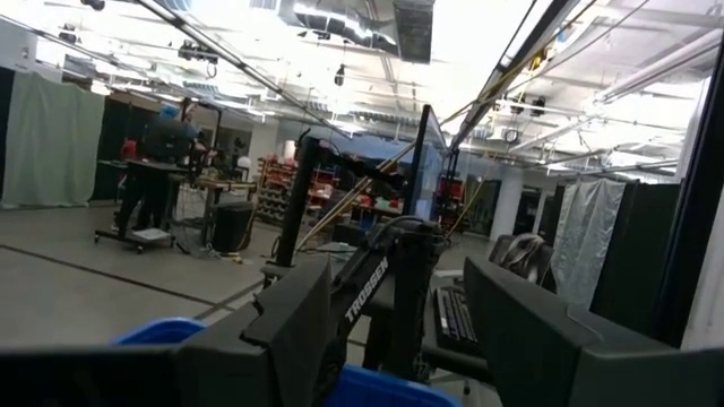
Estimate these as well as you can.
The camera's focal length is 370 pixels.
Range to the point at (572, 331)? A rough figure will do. Approx. 6 cm.
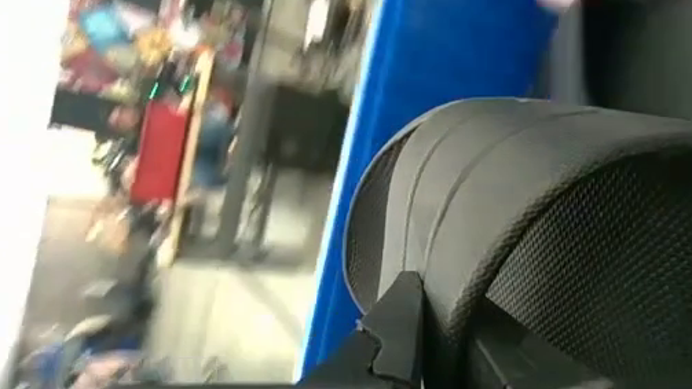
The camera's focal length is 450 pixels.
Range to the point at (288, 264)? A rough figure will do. Approx. 316 cm.
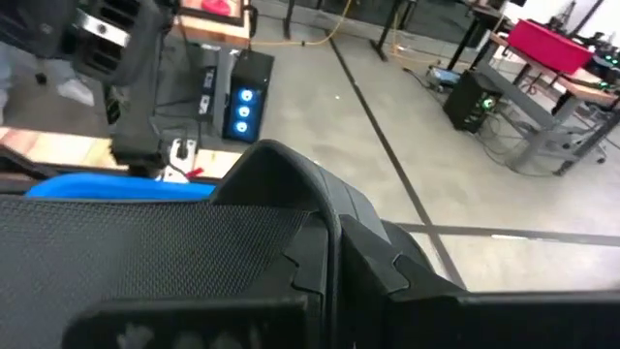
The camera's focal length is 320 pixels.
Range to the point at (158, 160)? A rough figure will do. Approx. 56 cm.
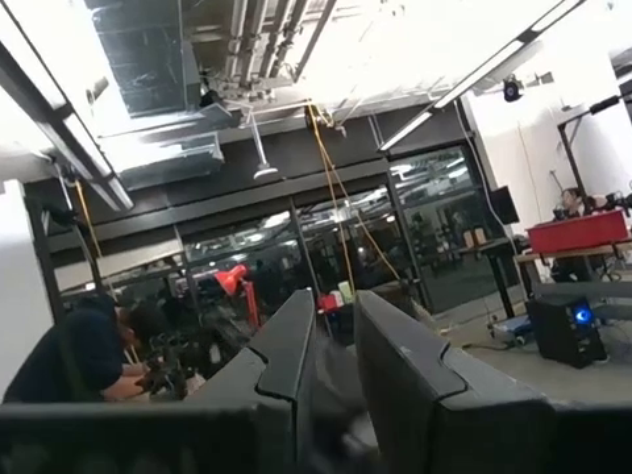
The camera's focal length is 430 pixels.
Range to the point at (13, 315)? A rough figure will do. Approx. 217 cm.
